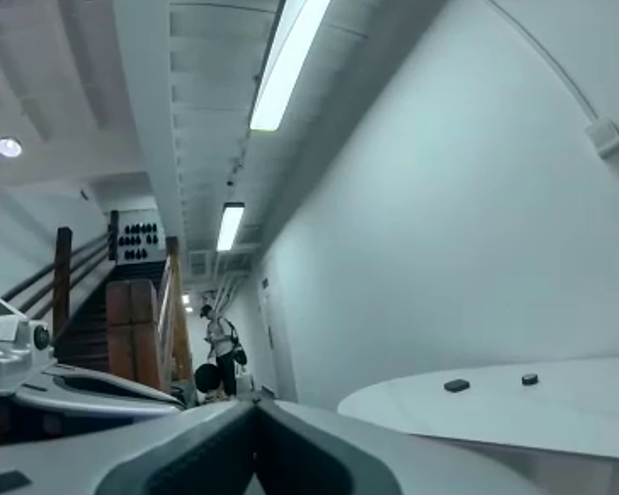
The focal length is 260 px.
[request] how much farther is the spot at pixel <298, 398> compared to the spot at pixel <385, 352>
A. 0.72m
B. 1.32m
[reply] B. 1.32m
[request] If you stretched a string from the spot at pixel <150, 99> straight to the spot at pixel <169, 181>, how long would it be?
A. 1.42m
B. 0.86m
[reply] B. 0.86m
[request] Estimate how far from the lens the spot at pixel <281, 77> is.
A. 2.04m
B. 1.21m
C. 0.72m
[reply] B. 1.21m
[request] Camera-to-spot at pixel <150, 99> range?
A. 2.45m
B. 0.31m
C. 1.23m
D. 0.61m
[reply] C. 1.23m
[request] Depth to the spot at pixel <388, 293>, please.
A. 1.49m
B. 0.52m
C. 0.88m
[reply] A. 1.49m
